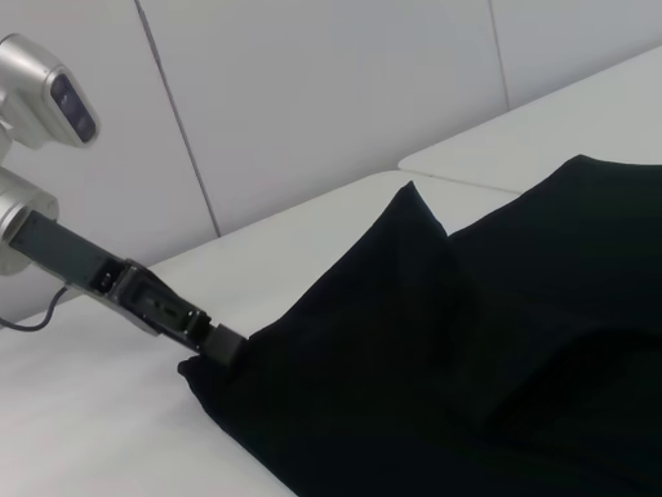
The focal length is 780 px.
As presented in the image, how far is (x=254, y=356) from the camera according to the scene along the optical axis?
0.515 m

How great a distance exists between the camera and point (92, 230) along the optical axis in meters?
0.764

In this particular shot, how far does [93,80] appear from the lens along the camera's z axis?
2.404 ft

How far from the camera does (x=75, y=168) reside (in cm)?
74.4

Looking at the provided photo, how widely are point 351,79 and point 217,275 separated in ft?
0.939

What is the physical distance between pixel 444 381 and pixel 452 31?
569mm

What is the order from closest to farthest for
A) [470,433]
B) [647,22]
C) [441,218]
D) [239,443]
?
[470,433]
[239,443]
[441,218]
[647,22]

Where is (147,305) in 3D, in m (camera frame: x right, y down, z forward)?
(-0.114, 0.035, 0.487)

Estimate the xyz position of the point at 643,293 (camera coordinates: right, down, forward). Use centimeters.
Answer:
(18.5, 2.7, 46.4)

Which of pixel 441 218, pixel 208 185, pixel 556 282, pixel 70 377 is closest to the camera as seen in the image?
pixel 556 282

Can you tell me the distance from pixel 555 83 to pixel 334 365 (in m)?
0.642

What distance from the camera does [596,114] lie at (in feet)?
2.740

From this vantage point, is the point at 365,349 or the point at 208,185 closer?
the point at 365,349

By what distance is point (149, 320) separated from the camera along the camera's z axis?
1.603 ft

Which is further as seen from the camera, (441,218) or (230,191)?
(230,191)

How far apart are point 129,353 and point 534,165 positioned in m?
0.404

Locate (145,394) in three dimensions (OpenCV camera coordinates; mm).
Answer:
(-125, 98, 529)

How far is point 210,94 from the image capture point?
786 mm

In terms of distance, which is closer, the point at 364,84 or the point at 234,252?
the point at 234,252

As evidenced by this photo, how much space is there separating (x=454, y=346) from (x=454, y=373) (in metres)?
0.031

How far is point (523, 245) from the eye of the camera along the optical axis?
570mm

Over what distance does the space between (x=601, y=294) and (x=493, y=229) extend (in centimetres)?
15.1

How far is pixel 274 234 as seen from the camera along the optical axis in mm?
765
